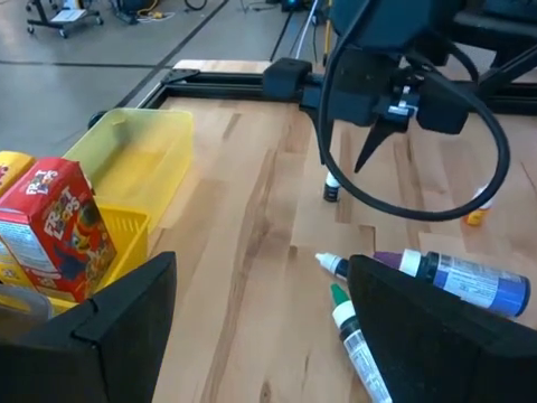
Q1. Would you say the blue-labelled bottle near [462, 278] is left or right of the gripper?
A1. Right, judging by the image.

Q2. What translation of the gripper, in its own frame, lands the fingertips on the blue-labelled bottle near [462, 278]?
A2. Move the gripper 18.5 centimetres right, 10.6 centimetres down and 16.8 centimetres forward.

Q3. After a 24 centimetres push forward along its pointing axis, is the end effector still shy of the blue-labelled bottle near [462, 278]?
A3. no

